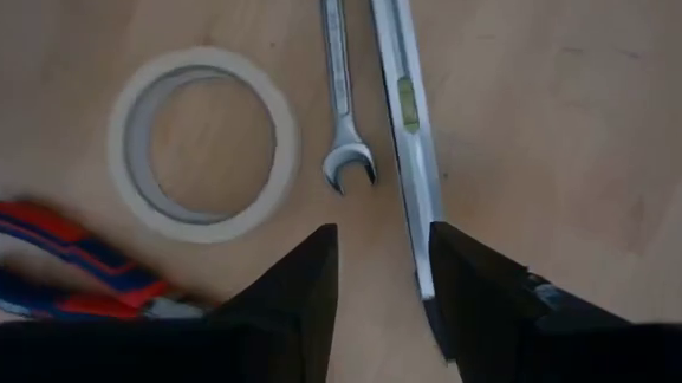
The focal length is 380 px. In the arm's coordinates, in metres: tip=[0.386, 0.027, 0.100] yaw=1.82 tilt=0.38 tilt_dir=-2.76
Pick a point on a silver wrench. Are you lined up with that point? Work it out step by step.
Silver wrench: at (342, 89)
Going straight down, the gripper lands at: (376, 213)
Gap right in the image ≈ -0.017 m
Gap up in the image ≈ 0.066 m
Image right, in the arm's axes = (cos(yaw), sin(yaw)) = (cos(1.82), sin(1.82)) = (-0.247, 0.969)
Image up, in the arm's axes = (-sin(yaw), cos(yaw)) = (-0.969, -0.247)
Move = gap right × image right + gap up × image up = -0.017 × (-0.247, 0.969) + 0.066 × (-0.969, -0.247) = (-0.060, -0.033) m
Goal = tip + move = (0.386, 0.027) + (-0.060, -0.033) = (0.326, -0.006) m
Distance to move = √((-0.060)² + (-0.033)²) = 0.068 m
Lined up (within 0.02 m)? 0.068 ≥ 0.02, so no
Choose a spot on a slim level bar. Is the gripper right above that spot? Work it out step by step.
Slim level bar: at (406, 112)
Going straight down, the gripper lands at: (376, 213)
Gap right in the image ≈ 0.013 m
Gap up in the image ≈ 0.046 m
Image right, in the arm's axes = (cos(yaw), sin(yaw)) = (cos(1.82), sin(1.82)) = (-0.247, 0.969)
Image up, in the arm's axes = (-sin(yaw), cos(yaw)) = (-0.969, -0.247)
Move = gap right × image right + gap up × image up = 0.013 × (-0.247, 0.969) + 0.046 × (-0.969, -0.247) = (-0.048, 0.001) m
Goal = tip + move = (0.386, 0.027) + (-0.048, 0.001) = (0.338, 0.028) m
Distance to move = √((-0.048)² + 0.001²) = 0.048 m
Lined up (within 0.02 m)? 0.048 ≥ 0.02, so no
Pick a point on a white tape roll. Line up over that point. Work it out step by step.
White tape roll: at (203, 144)
Going straight down, the gripper lands at: (376, 213)
Gap right in the image ≈ -0.094 m
Gap up in the image ≈ 0.038 m
Image right, in the arm's axes = (cos(yaw), sin(yaw)) = (cos(1.82), sin(1.82)) = (-0.247, 0.969)
Image up, in the arm's axes = (-sin(yaw), cos(yaw)) = (-0.969, -0.247)
Move = gap right × image right + gap up × image up = -0.094 × (-0.247, 0.969) + 0.038 × (-0.969, -0.247) = (-0.014, -0.100) m
Goal = tip + move = (0.386, 0.027) + (-0.014, -0.100) = (0.372, -0.073) m
Distance to move = √((-0.014)² + (-0.100)²) = 0.101 m
Already lined up (within 0.02 m)? 0.101 ≥ 0.02, so no
